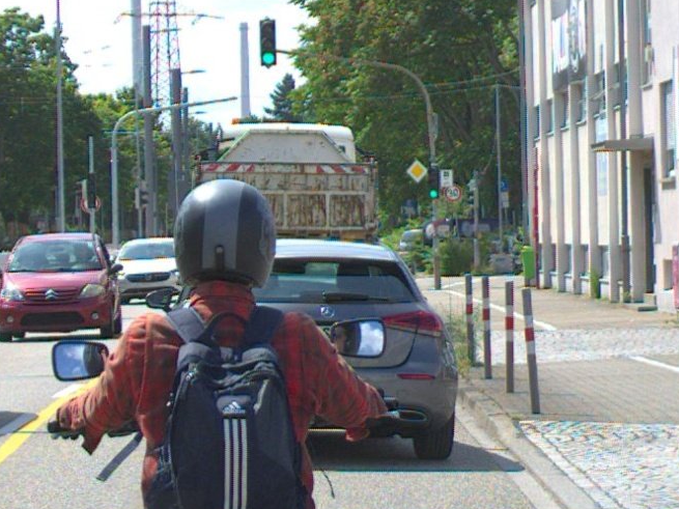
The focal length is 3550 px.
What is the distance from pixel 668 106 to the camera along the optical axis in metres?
59.1

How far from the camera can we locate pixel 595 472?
2142 centimetres

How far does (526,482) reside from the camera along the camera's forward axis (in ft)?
68.7

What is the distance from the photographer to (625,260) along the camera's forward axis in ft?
222

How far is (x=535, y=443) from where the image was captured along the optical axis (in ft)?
81.3

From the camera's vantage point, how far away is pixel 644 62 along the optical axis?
6342 cm

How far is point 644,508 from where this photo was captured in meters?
18.8

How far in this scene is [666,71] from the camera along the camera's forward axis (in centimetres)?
5908

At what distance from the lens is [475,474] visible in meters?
21.6
